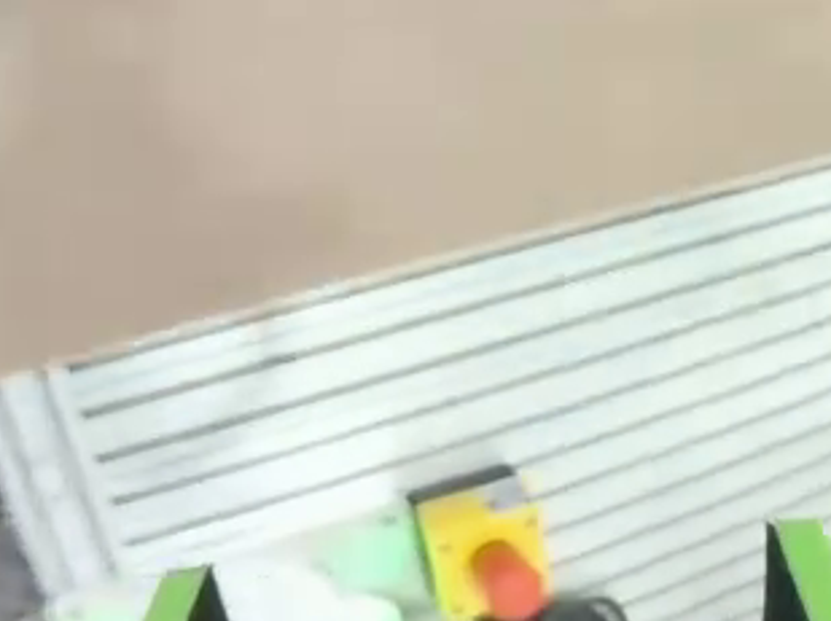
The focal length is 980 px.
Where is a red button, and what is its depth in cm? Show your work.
Position in the image: (512, 584)
Edges: (490, 544), (527, 619)
Apparent span = sqrt((527 - 490)**2 + (619 - 544)**2) = 84 px
Actual span ~ 5.1 cm
Depth = focal length * actual span / apparent span = 980 * 5.1 / 84 = 59.5 cm
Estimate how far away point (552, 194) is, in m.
0.461
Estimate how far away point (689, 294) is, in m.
0.668
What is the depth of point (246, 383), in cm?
58.0
